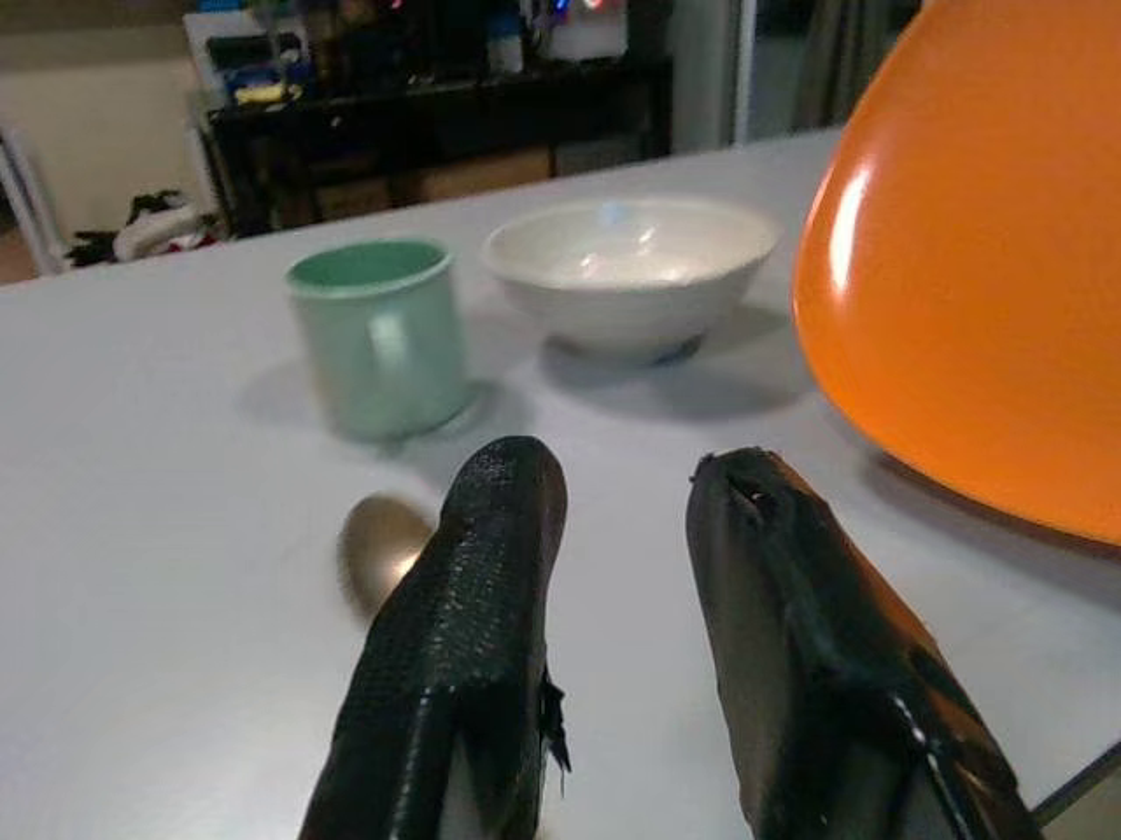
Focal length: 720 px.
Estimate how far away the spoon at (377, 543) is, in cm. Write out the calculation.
Real size ≈ 4.1 cm
Edge pixels: (343, 589), (409, 501)
Size in pixels = √((409 − 343)² + (589 − 501)²) = 110 px
Distance from the camera = focal length × real size / size in pixels = 720 × 4.1 / 110 = 26.8 cm
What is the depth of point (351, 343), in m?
0.32
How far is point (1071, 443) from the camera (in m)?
0.25
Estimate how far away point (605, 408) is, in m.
0.36
